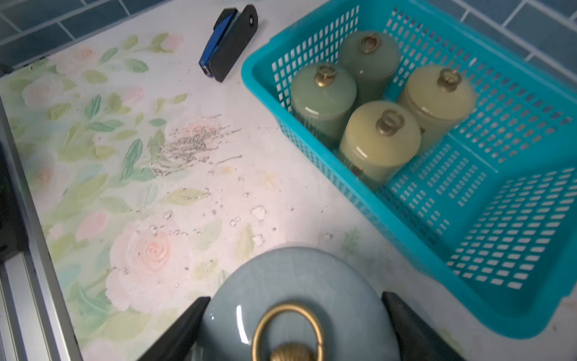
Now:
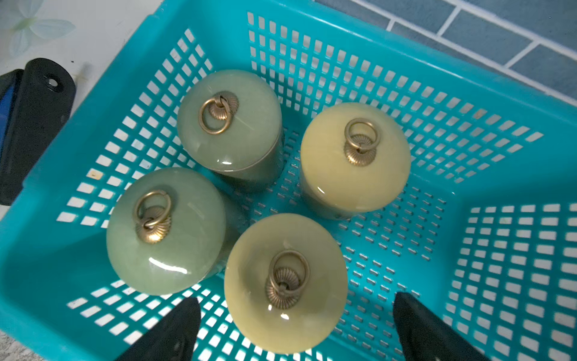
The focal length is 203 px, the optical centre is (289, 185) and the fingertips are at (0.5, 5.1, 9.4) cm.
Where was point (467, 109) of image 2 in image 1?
[521, 93]
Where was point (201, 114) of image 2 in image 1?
[361, 41]
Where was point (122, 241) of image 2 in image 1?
[304, 81]
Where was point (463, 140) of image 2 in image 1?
[513, 120]
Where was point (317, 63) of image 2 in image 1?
[420, 42]
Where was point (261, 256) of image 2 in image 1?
[376, 110]
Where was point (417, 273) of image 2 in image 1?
[451, 211]
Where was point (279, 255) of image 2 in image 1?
[390, 108]
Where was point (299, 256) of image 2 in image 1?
[401, 113]
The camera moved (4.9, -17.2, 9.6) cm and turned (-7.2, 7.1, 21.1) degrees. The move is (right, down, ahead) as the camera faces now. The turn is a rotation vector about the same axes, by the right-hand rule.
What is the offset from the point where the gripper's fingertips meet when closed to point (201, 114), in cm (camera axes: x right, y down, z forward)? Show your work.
Match in image 1: (361, 41)
Lens distortion: small, but non-square pixels can throw off triangulation
Depth by eye ≈ 14.5 cm
Right of the camera ≈ -6.3 cm
Down from the camera ≈ -4.7 cm
From the fingertips = (right, down, depth) - fingertips = (-6.3, -4.7, 14.5) - (0.5, 5.1, 9.4) = (-6.8, -9.8, 5.1) cm
Between the fingers? no
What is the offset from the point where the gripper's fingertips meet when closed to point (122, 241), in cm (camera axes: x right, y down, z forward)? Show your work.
Match in image 1: (304, 81)
Lens distortion: small, but non-square pixels can throw off triangulation
Depth by eye ≈ 13.0 cm
Right of the camera ≈ -10.8 cm
Down from the camera ≈ 3.4 cm
From the fingertips = (right, down, depth) - fingertips = (-10.8, 3.4, 13.0) - (0.5, 5.1, 9.4) = (-11.3, -1.7, 3.6) cm
Between the fingers? no
